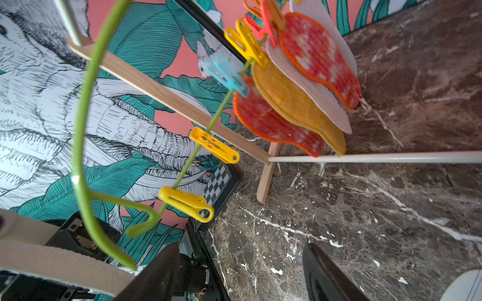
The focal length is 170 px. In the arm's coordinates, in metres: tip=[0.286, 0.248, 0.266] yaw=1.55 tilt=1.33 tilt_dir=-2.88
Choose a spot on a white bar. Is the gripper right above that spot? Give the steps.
White bar: pixel (437, 158)
Where the gripper would land: (389, 291)
Error right in the image ≈ 0.122 m
Error up in the image ≈ 0.117 m
Image right, in the arm's axes = (cos(yaw), sin(yaw)) = (cos(1.55), sin(1.55)) = (0.021, 1.000)
Image up, in the arm's axes = (-sin(yaw), cos(yaw)) = (-1.000, 0.021)
Move = error right × image right + error up × image up = 0.122 × (0.021, 1.000) + 0.117 × (-1.000, 0.021) = (-0.114, 0.124) m
Target = tip + move = (0.286, 0.248) + (-0.114, 0.124) = (0.172, 0.372) m
Length of the move = √((-0.114)² + 0.124²) = 0.168 m
Lined up (within 0.02 m)? 0.168 ≥ 0.02, so no
